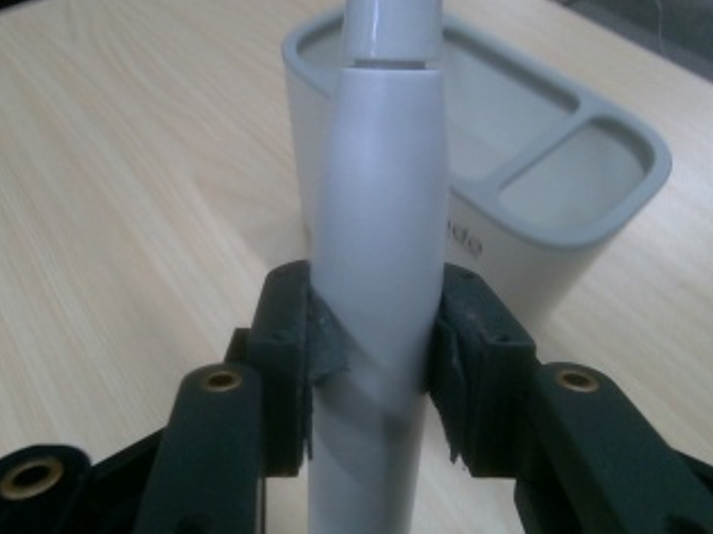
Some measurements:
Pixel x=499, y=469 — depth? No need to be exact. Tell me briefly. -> From the lens, pixel x=499, y=469 is about 8 cm away.
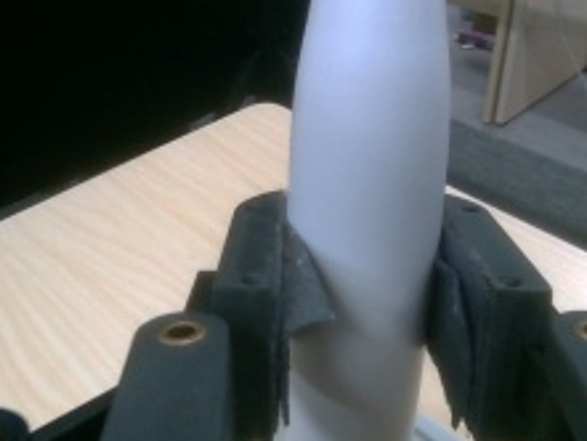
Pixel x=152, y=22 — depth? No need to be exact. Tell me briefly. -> From the lens, pixel x=152, y=22 is about 75 cm away.
